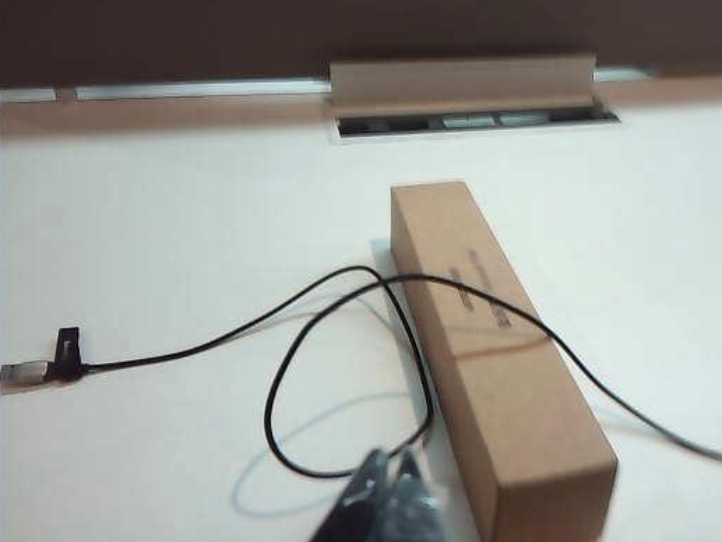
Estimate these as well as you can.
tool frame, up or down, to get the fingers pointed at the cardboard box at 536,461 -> Down
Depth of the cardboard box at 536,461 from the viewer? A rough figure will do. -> Around 319 mm
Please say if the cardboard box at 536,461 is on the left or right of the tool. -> Right
